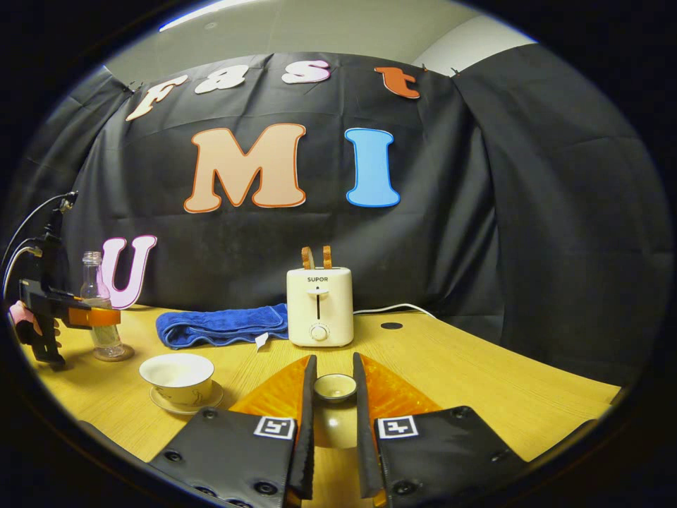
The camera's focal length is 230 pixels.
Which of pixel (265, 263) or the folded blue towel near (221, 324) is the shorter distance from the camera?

The folded blue towel near (221, 324).

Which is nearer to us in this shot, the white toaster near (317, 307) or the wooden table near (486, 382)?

The wooden table.

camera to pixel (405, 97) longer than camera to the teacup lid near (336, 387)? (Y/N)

Y.

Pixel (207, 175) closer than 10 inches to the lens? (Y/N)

N.

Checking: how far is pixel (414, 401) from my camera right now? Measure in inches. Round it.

Approximately 3 inches.

